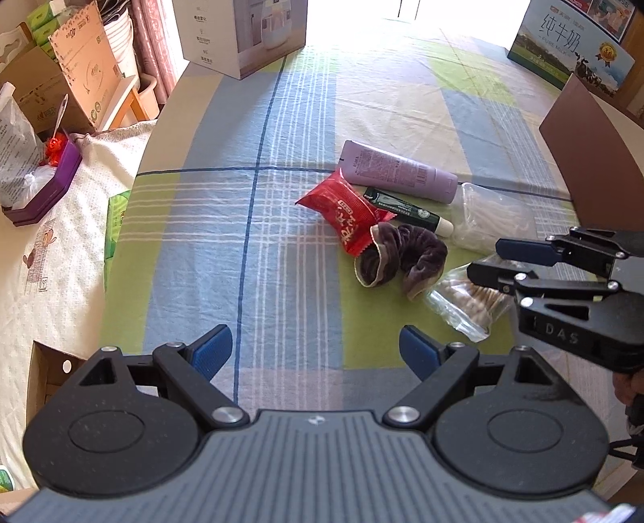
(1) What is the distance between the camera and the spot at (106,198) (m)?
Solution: Approximately 0.570 m
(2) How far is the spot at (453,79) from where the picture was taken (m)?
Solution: Approximately 0.362 m
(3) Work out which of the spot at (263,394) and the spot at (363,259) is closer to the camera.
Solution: The spot at (263,394)
